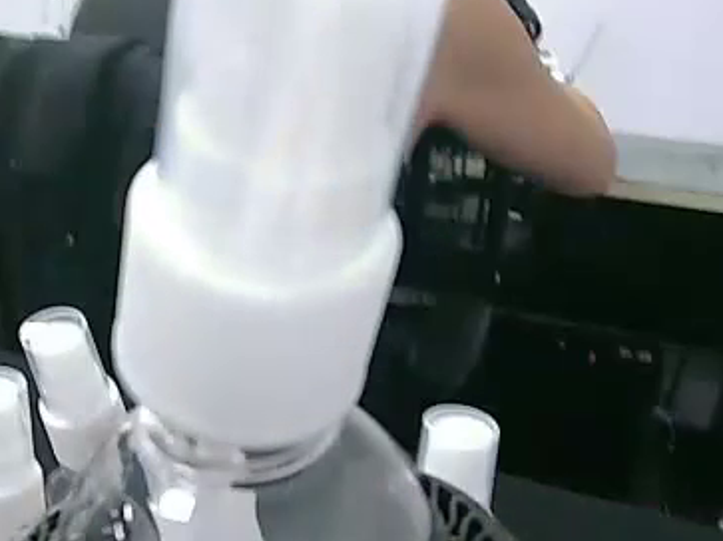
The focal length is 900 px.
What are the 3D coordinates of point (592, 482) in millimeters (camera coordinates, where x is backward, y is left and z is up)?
(-1397, -354, -326)

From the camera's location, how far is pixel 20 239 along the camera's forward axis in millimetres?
653

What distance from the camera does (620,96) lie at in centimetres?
155.3

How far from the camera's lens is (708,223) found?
49.76 inches

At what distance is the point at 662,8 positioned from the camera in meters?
1.52

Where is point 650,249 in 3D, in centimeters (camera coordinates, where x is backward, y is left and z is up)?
(-128.9, -39.7, 2.7)

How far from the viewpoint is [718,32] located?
1492mm

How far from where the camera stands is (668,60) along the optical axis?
1526 millimetres

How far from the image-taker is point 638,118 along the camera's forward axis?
5.083ft

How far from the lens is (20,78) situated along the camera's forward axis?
2.078ft

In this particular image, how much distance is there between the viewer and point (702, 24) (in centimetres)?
149.9
